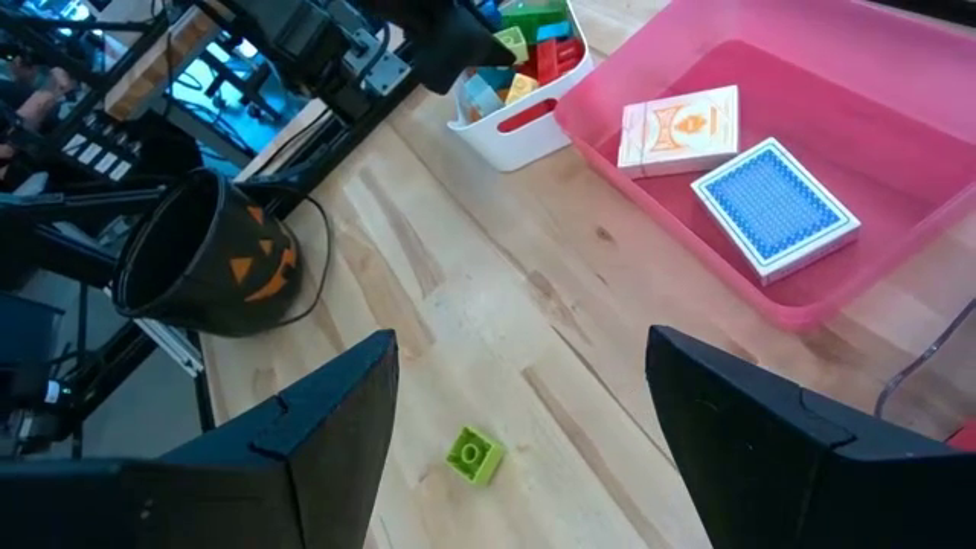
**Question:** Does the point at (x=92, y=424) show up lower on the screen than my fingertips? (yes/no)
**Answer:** Yes.

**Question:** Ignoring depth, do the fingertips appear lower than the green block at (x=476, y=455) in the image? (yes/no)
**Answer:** No.

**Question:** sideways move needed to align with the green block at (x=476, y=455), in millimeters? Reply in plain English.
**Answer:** For the fingers to line up with the green block at (x=476, y=455), the hand should shift 18 mm left.

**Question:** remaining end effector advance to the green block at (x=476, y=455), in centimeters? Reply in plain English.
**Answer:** Ignoring sideways offset, the green block at (x=476, y=455) is ahead of the fingertips along the tool axis by 20.0 cm.

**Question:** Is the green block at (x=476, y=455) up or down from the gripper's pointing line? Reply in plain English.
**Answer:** In gripper coordinates, pointing straight at the green block at (x=476, y=455) requires the gripper to move down.

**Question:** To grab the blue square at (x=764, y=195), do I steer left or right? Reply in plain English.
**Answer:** With the gripper as reference, the blue square at (x=764, y=195) sits to the right.

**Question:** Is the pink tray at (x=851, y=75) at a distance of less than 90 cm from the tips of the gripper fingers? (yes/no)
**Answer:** Yes

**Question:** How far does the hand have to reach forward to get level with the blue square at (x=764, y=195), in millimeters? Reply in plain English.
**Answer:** Along the gripper's pointing direction, the blue square at (x=764, y=195) lies ahead of the fingertips by 245 mm.

